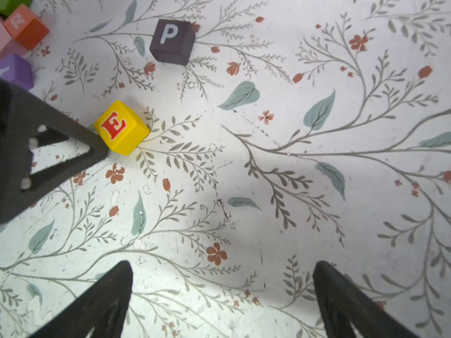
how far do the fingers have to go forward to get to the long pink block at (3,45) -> 16.0 centimeters along the approach axis.
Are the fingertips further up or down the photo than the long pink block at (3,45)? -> The fingertips are further down in the photo.
